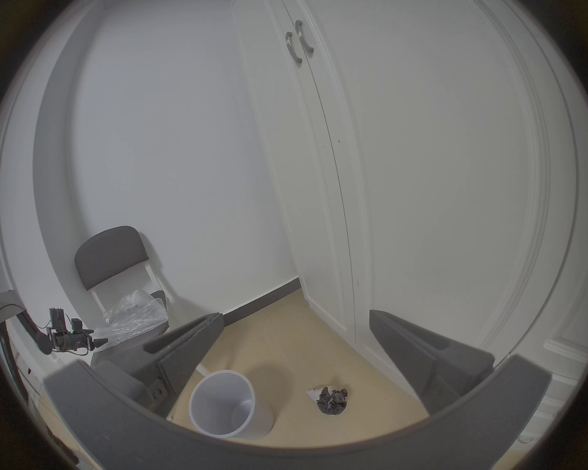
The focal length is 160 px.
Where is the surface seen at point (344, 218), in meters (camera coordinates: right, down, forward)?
(0.119, -0.041, 0.357)

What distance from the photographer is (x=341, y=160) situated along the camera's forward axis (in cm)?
29.6

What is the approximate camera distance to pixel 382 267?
0.309 m

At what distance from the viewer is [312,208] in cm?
46.1

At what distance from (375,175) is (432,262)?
175mm

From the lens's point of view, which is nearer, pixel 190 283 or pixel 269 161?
pixel 269 161

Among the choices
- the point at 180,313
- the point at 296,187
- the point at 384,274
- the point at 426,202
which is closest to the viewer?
the point at 426,202

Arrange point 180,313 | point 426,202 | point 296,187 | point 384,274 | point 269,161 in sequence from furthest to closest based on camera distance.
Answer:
point 180,313
point 269,161
point 296,187
point 384,274
point 426,202

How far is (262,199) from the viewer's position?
0.865 meters

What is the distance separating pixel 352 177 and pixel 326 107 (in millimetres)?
157

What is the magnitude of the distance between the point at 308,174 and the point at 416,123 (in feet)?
0.944

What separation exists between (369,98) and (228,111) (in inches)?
31.53

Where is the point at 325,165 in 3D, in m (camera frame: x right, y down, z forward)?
(0.073, -0.163, 0.342)

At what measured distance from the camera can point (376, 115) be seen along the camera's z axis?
0.193 metres

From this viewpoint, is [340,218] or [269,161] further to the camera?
[269,161]

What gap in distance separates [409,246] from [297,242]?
1.517 ft

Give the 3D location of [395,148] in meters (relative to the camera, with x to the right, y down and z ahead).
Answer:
(0.154, -0.133, 0.194)

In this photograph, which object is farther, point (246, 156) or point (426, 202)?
point (246, 156)

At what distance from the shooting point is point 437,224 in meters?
0.182

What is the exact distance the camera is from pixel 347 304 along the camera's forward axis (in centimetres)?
48.8

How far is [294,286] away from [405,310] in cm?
86.4

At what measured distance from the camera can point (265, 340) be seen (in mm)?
751

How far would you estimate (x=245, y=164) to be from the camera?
78.0 centimetres
